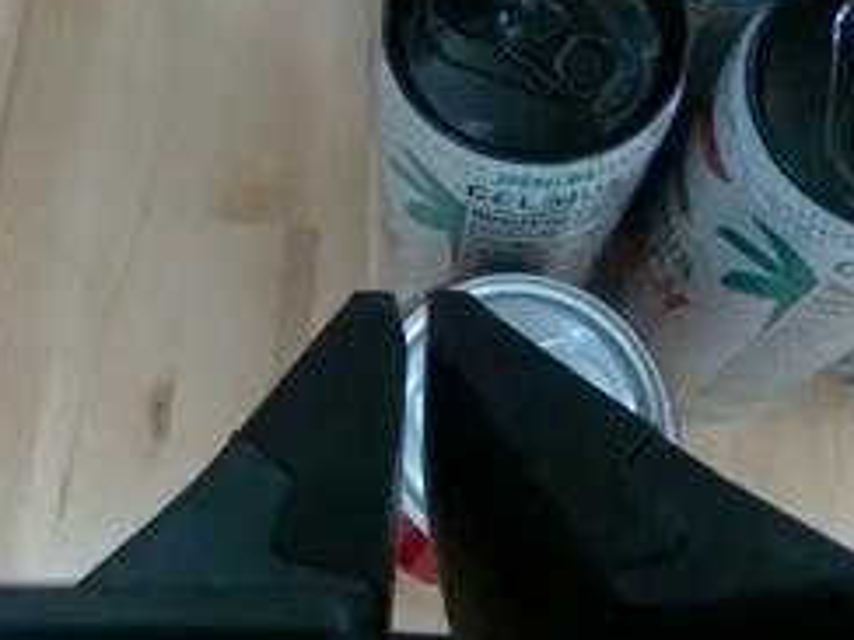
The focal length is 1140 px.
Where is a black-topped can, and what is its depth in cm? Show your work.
Position in the image: (530, 19)
Endpoints: (375, 103), (679, 84)
Apparent size = √((679 − 375)² + (103 − 84)²) = 305 px
Real size ≈ 5.4 cm
Distance = focal length × real size ÷ apparent size = 1140 × 5.4 ÷ 305 = 20.2 cm
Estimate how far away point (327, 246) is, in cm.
40.3
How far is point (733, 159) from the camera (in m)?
0.20
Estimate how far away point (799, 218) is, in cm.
19.4
